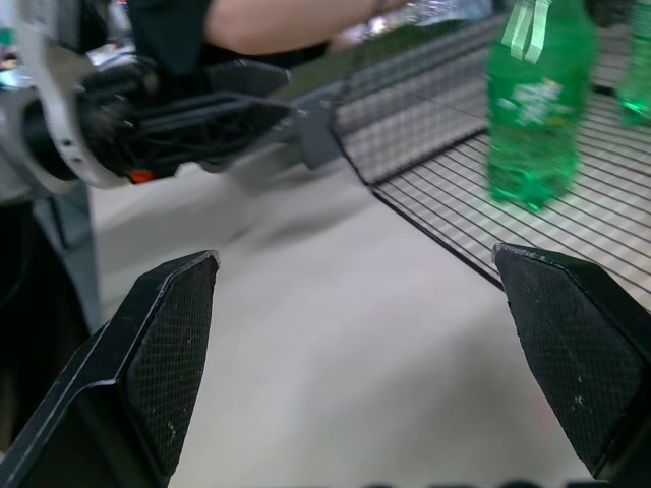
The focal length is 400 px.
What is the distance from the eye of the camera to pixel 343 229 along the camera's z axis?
0.31 metres

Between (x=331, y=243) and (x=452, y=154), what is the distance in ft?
0.50

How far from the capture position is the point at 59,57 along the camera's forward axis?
0.651 ft

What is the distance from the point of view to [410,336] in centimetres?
22.5

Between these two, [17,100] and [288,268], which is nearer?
[17,100]

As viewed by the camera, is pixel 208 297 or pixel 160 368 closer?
pixel 160 368

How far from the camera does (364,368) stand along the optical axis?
0.706 ft

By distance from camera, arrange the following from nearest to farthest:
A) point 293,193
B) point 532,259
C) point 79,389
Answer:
point 79,389
point 532,259
point 293,193

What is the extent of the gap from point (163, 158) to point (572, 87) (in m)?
0.23

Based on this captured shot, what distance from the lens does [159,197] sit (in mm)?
438

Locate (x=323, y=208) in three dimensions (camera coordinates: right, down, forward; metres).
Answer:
(0.003, -0.029, 0.339)

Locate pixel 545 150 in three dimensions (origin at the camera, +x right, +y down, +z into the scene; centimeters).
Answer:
(14.3, -5.9, 25.2)

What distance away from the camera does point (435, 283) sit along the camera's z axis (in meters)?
0.25

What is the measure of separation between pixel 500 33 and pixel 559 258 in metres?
0.22

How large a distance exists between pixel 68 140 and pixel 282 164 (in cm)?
23.8

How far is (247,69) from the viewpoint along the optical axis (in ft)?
0.87

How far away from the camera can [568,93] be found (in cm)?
23.0

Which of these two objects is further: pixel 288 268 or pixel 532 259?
pixel 288 268

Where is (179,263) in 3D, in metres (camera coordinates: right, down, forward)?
(-0.029, 0.004, 0.082)

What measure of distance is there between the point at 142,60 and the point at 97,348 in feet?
0.67

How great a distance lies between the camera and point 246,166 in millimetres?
440

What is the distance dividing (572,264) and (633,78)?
344 mm

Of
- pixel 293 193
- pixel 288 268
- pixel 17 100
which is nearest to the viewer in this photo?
pixel 17 100
